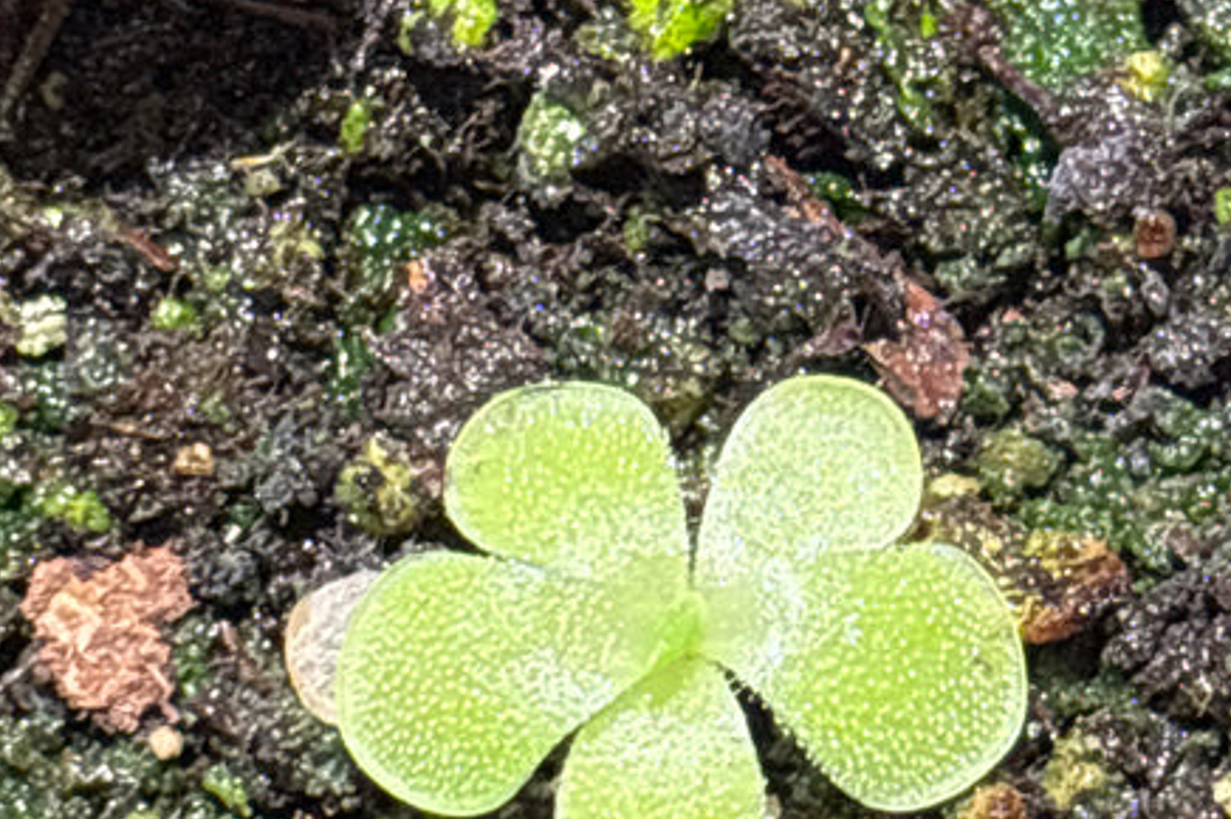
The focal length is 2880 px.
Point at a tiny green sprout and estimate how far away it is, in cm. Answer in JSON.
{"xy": [676, 634], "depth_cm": 11.7}
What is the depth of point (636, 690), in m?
0.117
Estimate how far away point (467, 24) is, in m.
0.123
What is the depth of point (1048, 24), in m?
0.125
